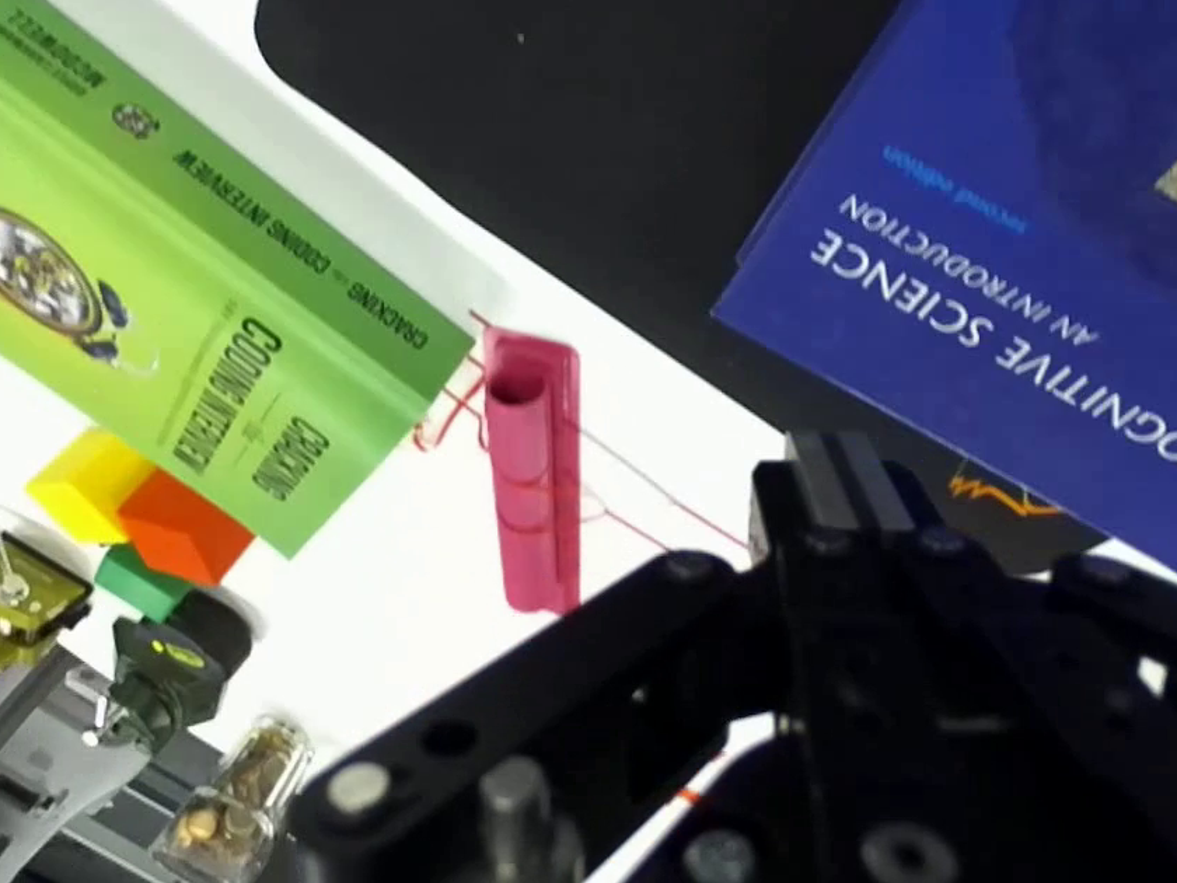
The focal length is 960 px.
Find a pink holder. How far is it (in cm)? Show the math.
Pixel: (534, 478)
Opposite edges: (492, 471), (579, 470)
Size in the image = √((579 − 492)² + (471 − 470)²) = 87 px
True size ≈ 4.1 cm
Distance from the camera = focal length × true size ÷ size in the image = 960 × 4.1 ÷ 87 = 45.2 cm
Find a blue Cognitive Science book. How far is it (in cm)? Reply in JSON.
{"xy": [1088, 226], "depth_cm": 24.9}
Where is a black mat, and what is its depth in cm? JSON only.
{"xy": [597, 59], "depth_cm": 30.5}
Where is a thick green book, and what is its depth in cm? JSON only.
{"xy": [150, 240], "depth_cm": 36.7}
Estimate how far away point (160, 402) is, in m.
0.437
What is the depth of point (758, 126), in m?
0.301
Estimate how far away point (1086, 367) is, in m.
0.276
